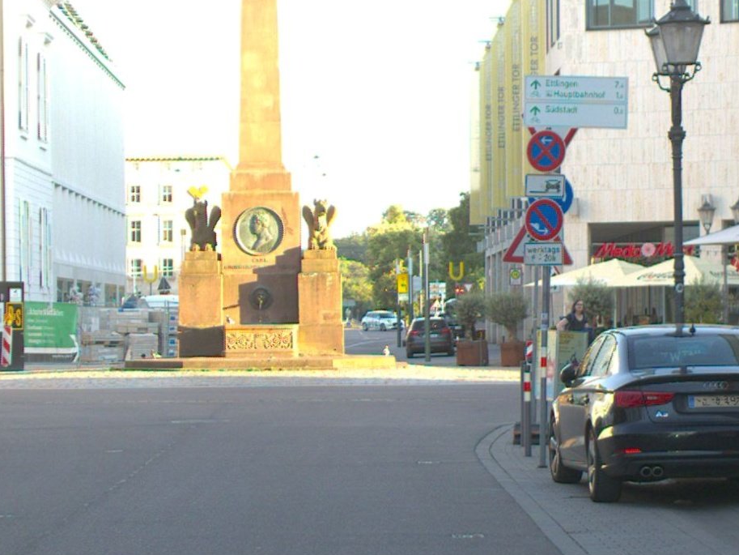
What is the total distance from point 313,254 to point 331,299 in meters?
1.17

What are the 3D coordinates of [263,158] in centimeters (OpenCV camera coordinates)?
(-234, -262, 6158)

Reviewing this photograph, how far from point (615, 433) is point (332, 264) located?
38.7 metres

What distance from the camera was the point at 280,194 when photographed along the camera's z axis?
201ft

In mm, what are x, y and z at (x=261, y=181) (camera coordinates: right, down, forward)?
(-2405, -2120, 61455)

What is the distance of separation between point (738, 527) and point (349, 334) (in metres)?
40.7

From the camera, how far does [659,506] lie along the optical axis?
2163cm

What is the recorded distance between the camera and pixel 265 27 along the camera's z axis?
61704mm

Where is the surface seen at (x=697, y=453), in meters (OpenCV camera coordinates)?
(2.51, 1.33, 21.17)

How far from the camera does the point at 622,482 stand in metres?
21.9

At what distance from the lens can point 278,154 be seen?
61666mm

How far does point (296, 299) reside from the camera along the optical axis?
6113cm

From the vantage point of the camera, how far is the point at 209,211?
203ft

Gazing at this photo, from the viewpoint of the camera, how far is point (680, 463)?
2121cm

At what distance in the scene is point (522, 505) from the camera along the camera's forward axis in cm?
2195

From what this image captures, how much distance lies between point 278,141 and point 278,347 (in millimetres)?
4726
